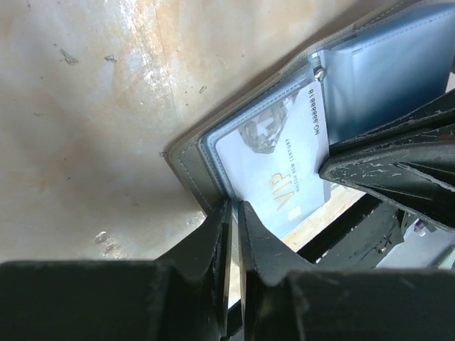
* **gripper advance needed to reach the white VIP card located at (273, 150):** 1.5 cm
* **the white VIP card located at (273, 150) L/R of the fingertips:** right
